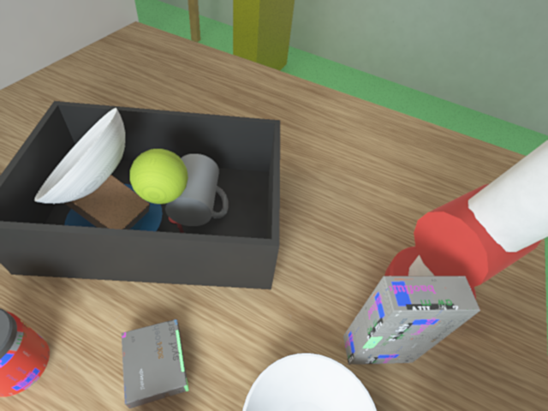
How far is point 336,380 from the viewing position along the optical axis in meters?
0.438

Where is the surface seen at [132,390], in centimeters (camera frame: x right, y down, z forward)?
(-16.4, 21.4, 41.0)

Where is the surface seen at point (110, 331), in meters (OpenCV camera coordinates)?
(-0.221, 0.170, 0.477)

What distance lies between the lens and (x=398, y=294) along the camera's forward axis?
355 mm

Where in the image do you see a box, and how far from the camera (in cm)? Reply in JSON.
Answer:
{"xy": [152, 363], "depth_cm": 43.1}

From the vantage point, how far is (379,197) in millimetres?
682

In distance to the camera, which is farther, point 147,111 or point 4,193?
point 147,111

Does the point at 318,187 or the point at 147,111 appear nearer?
the point at 147,111

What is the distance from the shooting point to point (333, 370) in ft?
1.434

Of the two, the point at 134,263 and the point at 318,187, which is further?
the point at 318,187

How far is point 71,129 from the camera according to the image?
624 mm

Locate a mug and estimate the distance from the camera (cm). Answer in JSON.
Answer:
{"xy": [198, 193], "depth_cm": 53.6}

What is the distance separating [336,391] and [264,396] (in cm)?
9.0

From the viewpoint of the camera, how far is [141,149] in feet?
2.153

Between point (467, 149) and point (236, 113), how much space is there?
0.530 metres

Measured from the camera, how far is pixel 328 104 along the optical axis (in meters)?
0.869

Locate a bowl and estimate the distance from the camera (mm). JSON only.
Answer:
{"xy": [89, 164], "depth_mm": 441}

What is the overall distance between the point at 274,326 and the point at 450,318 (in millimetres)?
234

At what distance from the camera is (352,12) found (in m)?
2.540

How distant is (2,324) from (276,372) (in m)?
0.307
